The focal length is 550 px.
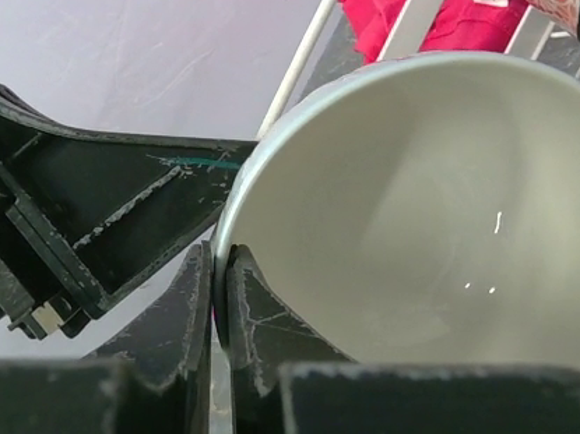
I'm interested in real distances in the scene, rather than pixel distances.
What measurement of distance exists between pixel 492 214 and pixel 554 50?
17.3 centimetres

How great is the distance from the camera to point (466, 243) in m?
0.17

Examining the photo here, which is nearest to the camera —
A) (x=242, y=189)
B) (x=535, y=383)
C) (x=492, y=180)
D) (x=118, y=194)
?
(x=535, y=383)

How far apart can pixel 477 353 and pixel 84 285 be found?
0.13 metres

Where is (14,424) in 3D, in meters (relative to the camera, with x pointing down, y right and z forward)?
(0.012, -0.016, 0.031)

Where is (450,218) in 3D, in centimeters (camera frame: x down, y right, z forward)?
(0.0, 4.8, 17.2)

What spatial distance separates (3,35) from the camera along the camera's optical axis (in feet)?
1.78

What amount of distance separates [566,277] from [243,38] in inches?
20.73

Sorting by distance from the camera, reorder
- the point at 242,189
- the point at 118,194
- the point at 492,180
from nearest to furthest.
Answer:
the point at 242,189
the point at 492,180
the point at 118,194

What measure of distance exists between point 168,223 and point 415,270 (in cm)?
8.5

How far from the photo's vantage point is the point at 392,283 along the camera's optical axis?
0.18 metres

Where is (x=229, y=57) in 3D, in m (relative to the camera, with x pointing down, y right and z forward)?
(-0.185, -0.070, 0.625)

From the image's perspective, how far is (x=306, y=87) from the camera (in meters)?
0.58

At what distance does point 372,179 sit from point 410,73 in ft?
0.12

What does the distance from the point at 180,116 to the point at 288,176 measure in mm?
511

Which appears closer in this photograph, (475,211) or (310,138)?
(310,138)

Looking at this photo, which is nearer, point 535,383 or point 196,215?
point 535,383

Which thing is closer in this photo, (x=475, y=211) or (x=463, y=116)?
(x=463, y=116)

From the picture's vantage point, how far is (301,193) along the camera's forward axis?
0.15m

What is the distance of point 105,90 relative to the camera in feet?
1.95

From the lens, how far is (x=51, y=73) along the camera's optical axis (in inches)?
22.50

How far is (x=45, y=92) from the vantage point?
0.58 m

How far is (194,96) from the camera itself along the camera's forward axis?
2.059 ft
